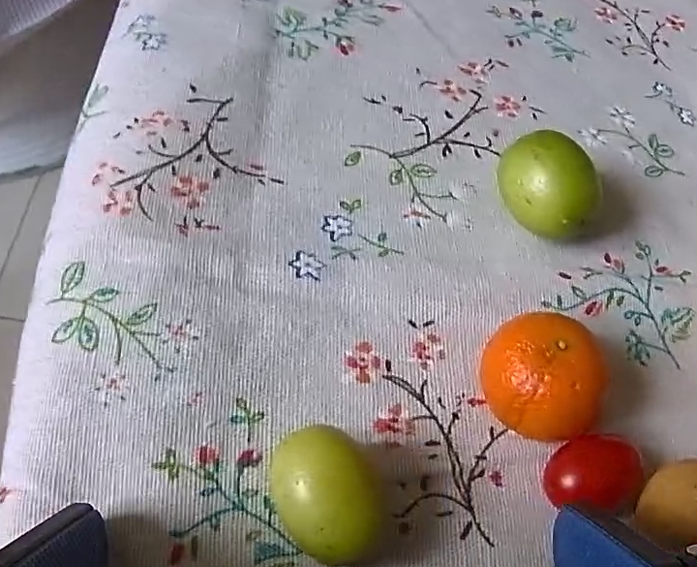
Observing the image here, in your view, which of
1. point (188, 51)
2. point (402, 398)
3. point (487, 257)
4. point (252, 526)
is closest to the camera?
point (252, 526)

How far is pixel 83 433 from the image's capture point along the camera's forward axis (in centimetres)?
16.0

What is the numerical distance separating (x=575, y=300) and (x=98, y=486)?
138 mm

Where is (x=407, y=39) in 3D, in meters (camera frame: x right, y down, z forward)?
(0.022, -0.090, 0.256)

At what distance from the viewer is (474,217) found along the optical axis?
215 mm

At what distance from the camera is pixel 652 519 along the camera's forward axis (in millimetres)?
154

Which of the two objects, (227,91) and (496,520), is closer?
(496,520)

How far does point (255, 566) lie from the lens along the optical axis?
0.150 meters

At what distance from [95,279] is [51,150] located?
471mm

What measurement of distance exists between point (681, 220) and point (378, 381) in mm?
127

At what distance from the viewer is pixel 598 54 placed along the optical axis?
0.271 m

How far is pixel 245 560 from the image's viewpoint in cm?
15.1

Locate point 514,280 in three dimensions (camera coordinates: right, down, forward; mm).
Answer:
(47, -1, 203)

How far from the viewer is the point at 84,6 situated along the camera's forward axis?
0.509 m

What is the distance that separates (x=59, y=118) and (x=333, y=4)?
39.6 cm

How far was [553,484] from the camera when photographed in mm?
162

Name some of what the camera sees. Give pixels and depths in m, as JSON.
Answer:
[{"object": "green fruit", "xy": [327, 479], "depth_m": 0.144}, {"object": "brown fruit", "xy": [688, 502], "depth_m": 0.151}, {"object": "red tomato", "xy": [591, 471], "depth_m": 0.159}]

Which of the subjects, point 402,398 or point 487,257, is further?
point 487,257
